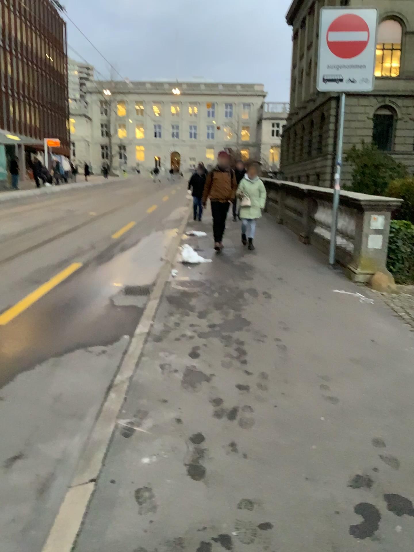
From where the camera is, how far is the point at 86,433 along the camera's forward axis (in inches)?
109

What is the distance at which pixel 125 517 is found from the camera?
2018 mm

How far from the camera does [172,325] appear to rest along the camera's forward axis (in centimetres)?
444

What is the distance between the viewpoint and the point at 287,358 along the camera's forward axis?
366 centimetres

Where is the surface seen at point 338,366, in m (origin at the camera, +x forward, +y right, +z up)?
(3.49, 1.01, -0.74)

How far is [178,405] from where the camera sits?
9.73 ft

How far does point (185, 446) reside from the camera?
252 centimetres

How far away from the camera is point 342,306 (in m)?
4.98

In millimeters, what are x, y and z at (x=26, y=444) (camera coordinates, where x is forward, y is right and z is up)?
(2693, -1057, -1022)

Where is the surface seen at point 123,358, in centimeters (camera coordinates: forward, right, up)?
(387, -70, -74)

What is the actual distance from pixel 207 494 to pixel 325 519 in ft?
1.77

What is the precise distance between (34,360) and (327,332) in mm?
2587

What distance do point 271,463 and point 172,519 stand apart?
61cm

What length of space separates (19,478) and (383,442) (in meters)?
1.96

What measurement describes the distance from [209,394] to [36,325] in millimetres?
2294

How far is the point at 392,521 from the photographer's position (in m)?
1.97

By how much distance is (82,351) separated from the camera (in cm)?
405
